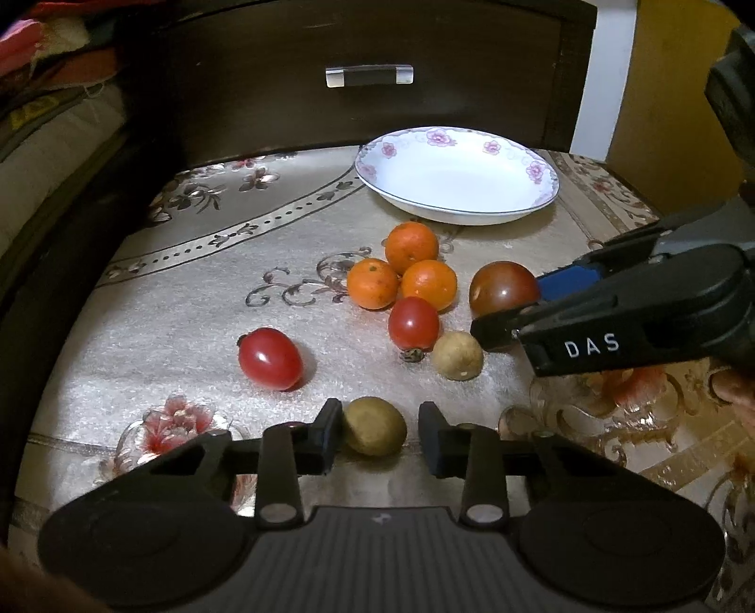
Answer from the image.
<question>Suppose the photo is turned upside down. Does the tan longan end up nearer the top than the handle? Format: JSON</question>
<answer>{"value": "yes"}</answer>
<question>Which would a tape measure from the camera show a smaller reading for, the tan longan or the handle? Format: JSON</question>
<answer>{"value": "the tan longan"}</answer>
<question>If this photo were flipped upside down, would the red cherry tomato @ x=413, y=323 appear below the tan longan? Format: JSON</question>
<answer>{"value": "yes"}</answer>
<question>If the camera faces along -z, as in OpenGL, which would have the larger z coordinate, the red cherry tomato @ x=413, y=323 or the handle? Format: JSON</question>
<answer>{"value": "the red cherry tomato"}</answer>
